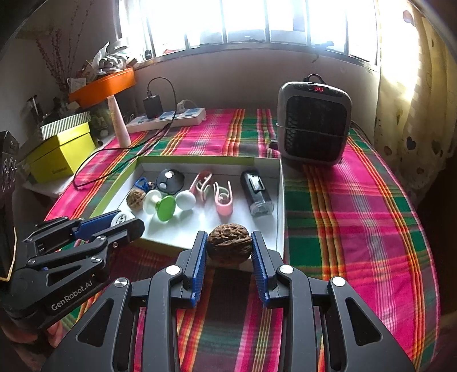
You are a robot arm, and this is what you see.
Which side of the image would the brown walnut-like ball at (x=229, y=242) move toward on its way to the small heater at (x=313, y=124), the left or the right?
=> right
Horizontally in the photo, is the path from the walnut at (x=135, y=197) to the brown walnut-like ball to the right or to the left?
=> right
Toward the small heater in the image: is the brown walnut-like ball moved up or down?
=> up
in terms of distance from the camera, is the walnut farther or closer than the brown walnut-like ball?
=> farther
Does sliding the brown walnut-like ball across to the small heater bring it closer to the camera or take it farther from the camera?
=> farther
For the small heater to reach the walnut, which vertical direction in the image does it need to move?
=> down
